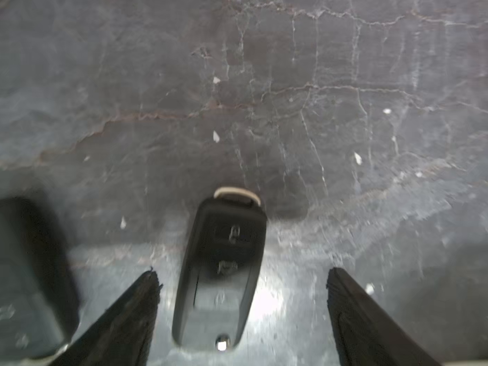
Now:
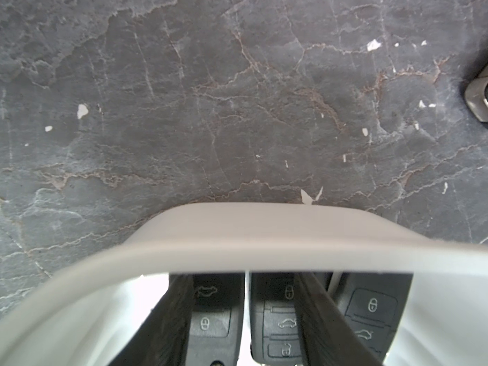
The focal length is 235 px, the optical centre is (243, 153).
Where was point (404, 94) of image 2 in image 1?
out of view
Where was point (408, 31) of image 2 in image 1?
out of view
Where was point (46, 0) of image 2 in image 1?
[364, 215]
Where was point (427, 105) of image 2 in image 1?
out of view
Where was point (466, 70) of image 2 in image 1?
out of view
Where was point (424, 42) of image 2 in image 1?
out of view
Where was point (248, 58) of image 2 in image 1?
out of view
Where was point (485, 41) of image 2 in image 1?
out of view
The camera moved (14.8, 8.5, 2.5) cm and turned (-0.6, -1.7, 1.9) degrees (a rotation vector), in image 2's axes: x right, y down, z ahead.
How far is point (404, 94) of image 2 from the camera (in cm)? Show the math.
In image 1: out of view, so can't triangulate
Estimated depth ≈ 11.3 cm
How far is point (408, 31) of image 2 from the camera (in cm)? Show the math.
In image 1: out of view, so can't triangulate
Estimated depth ≈ 10.9 cm
